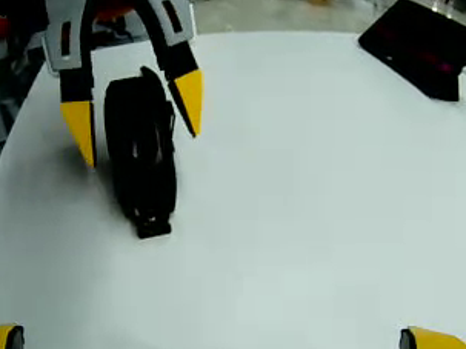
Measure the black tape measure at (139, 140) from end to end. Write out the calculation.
Physical size ≈ 11.5 cm
Endpoints: (138, 76), (142, 237)
Size in pixels = √((142 − 138)² + (237 − 76)²) = 161 px
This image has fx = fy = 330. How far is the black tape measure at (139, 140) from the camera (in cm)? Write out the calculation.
Depth = focal length × physical size ÷ size in pixels = 330 × 11.5 ÷ 161 = 23.6 cm
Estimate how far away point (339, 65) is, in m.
0.459
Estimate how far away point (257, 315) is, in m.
0.178
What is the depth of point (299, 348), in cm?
16.2
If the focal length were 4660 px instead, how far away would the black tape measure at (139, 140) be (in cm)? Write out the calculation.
Depth = focal length × physical size ÷ size in pixels = 4660 × 11.5 ÷ 161 = 332.9 cm
